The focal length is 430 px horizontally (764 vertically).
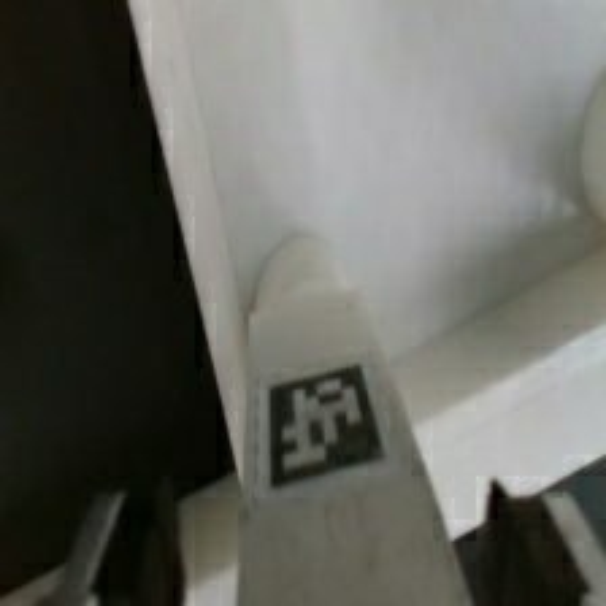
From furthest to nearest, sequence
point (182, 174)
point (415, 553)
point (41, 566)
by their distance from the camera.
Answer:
point (41, 566) → point (182, 174) → point (415, 553)

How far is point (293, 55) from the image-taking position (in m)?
0.13

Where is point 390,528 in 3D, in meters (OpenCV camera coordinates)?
(0.013, 0.020, 0.066)

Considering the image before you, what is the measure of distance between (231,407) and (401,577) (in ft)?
0.24

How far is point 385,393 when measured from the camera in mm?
88

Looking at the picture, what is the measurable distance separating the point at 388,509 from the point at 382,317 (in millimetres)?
87

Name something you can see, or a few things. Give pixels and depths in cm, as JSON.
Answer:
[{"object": "leg", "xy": [325, 407], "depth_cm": 8.8}, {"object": "tabletop", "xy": [407, 136], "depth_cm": 14.1}]

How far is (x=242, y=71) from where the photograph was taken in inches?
5.23

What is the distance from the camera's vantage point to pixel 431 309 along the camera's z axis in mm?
154

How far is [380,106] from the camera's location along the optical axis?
13.9cm

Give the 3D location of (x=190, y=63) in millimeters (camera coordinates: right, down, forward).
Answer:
(-36, -40, 131)

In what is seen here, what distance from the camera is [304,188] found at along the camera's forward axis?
5.58 inches

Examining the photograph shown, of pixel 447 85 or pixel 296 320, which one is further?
pixel 447 85

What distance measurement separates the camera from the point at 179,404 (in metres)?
0.15

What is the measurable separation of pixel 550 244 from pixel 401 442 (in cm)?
10.5

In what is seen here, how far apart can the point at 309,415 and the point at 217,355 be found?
0.143 ft

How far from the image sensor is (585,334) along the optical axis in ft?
0.43

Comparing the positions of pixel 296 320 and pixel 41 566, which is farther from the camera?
pixel 41 566
